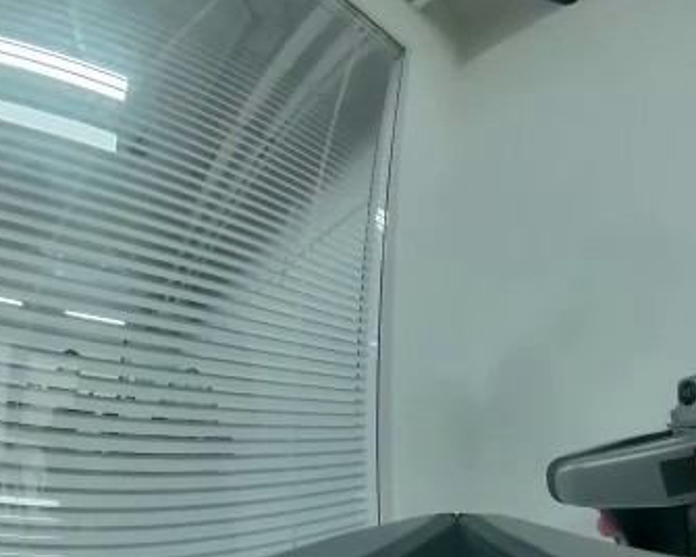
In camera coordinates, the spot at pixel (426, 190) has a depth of 90 cm.
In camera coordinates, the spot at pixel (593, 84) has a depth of 79 cm.
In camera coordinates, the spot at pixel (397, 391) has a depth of 59 cm.
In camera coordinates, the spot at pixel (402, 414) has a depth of 58 cm.
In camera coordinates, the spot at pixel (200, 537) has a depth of 36 cm.
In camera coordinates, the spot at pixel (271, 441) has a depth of 47 cm.
